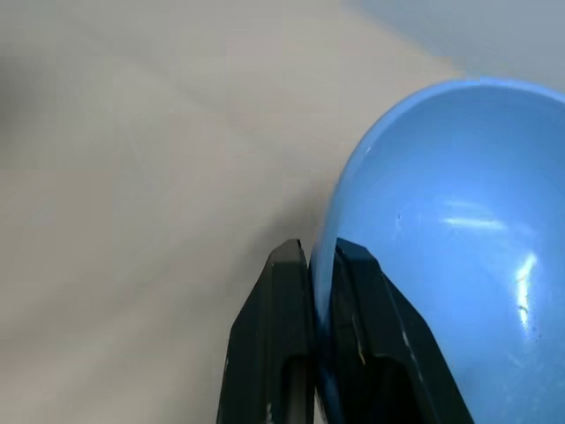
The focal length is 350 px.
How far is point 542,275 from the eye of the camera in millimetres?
140

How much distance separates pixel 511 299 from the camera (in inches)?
5.39

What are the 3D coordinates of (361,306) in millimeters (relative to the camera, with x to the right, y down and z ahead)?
(15, 17, 63)

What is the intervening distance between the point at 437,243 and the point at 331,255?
78 millimetres

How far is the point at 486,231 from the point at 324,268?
0.102m

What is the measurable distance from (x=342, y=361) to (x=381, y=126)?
0.054 meters

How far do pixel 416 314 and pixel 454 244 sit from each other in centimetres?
8.2

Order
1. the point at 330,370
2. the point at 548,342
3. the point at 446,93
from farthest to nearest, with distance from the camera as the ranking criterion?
the point at 548,342 > the point at 446,93 > the point at 330,370

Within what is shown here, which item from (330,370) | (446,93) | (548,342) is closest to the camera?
(330,370)

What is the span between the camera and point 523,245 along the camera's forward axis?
0.141m

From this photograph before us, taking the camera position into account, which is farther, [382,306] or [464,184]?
[464,184]

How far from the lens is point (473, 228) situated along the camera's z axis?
0.139m

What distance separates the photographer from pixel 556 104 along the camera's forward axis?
10.9cm

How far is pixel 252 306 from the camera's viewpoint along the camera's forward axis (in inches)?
2.68

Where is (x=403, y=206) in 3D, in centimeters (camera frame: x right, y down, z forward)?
(4.6, -0.2, 12.8)

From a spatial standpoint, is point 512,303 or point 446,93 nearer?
point 446,93

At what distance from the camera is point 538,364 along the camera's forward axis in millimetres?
130

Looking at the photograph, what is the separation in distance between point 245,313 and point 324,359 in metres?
0.017

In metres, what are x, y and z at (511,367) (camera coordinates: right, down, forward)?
(0.088, 0.059, 0.130)

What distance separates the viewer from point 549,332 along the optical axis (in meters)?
0.134

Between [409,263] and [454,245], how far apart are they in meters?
0.023

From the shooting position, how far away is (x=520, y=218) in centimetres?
14.2

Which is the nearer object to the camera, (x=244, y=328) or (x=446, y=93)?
(x=244, y=328)
